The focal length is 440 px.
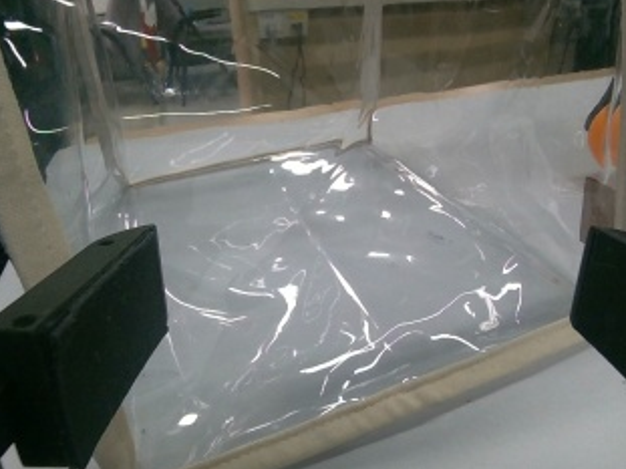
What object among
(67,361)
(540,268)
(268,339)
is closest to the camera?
(67,361)

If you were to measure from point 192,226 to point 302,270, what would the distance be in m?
0.08

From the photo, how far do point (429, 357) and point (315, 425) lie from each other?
0.06 meters

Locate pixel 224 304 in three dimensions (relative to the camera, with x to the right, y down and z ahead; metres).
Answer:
(-0.042, 0.033, 0.207)

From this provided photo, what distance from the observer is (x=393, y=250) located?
24.0cm

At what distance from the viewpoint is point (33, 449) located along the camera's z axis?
64 mm

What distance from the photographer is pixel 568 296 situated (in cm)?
20.2

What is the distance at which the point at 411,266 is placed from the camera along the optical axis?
8.92 inches

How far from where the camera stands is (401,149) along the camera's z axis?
1.203 ft

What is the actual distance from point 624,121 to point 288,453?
16.1 cm

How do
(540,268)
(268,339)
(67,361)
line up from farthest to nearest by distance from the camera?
(540,268), (268,339), (67,361)

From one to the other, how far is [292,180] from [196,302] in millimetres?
140

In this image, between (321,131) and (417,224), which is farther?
(321,131)

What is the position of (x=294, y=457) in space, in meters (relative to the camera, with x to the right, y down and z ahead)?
(-0.006, 0.071, 0.139)

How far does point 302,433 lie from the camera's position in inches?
5.63

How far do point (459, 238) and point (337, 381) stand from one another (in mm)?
122

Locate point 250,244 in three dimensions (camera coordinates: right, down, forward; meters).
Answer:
(-0.035, 0.006, 0.250)

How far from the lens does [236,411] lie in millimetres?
159

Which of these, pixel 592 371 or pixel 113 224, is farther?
pixel 113 224

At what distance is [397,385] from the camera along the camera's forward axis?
0.15 meters

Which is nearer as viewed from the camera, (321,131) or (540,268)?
(540,268)

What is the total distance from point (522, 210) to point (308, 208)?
0.444 ft

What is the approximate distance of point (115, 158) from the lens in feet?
1.07
